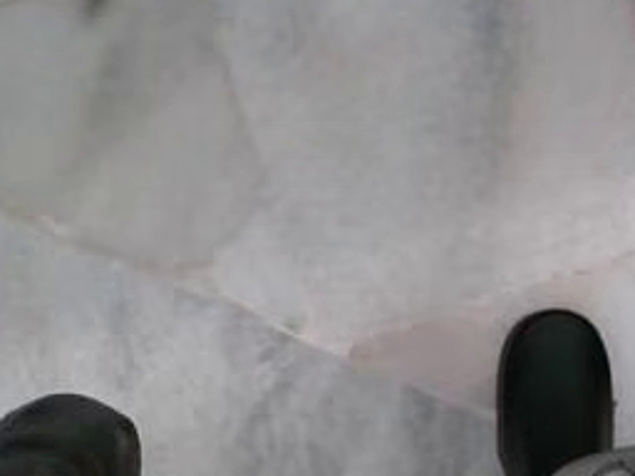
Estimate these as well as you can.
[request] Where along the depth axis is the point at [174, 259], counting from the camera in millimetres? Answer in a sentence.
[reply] It's 641 millimeters away.
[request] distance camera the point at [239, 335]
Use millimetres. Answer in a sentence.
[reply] I'd say 632 millimeters.
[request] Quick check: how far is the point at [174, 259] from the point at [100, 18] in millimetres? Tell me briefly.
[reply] ~159 millimeters
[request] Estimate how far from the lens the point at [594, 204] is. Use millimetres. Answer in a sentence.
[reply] The point at [594, 204] sits about 618 millimeters away.
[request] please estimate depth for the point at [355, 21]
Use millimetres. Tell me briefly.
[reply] 647 millimeters or so.
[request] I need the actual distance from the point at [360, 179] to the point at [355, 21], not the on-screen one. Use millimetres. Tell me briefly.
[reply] Close to 99 millimeters.
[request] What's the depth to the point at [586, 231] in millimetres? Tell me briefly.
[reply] Looks like 617 millimeters.
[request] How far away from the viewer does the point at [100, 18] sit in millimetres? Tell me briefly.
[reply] Approximately 663 millimeters.
